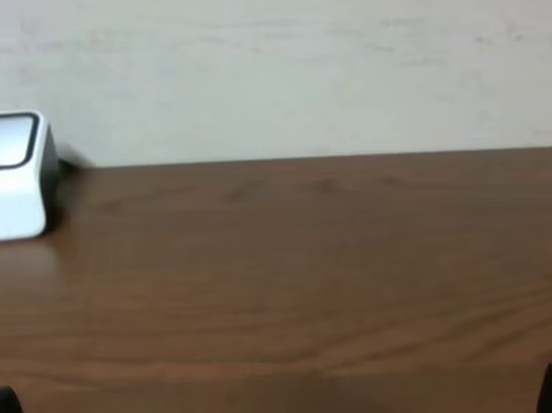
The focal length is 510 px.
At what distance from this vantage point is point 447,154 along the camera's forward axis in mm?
620

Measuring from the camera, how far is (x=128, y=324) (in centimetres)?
36.3

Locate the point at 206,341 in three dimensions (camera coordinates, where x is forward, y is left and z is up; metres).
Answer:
(0.344, 0.047, -0.093)

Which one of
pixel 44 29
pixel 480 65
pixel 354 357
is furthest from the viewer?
pixel 480 65

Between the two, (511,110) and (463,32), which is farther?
(511,110)

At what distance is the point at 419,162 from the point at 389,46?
135mm

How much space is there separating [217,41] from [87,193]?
215mm

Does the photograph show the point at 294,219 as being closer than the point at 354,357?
No

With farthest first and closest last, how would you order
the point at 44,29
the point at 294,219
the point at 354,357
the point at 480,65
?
the point at 480,65, the point at 44,29, the point at 294,219, the point at 354,357

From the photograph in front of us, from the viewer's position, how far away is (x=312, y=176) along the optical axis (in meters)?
0.571

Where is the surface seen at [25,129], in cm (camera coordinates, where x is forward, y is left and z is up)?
(49.7, 24.4, 7.5)

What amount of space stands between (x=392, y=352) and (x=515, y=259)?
160 mm

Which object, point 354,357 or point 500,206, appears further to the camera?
point 500,206

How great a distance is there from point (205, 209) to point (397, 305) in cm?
22.2

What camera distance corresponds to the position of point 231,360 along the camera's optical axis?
32.8 cm

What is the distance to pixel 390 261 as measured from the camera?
42.3 centimetres

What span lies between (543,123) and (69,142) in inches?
22.00

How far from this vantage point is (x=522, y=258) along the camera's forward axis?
0.423 m

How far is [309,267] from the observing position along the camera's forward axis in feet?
1.375

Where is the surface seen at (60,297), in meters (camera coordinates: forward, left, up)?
(0.392, 0.169, -0.072)

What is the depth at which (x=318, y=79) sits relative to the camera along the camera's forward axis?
0.577 metres

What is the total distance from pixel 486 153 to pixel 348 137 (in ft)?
0.557

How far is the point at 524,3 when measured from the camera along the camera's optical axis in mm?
553
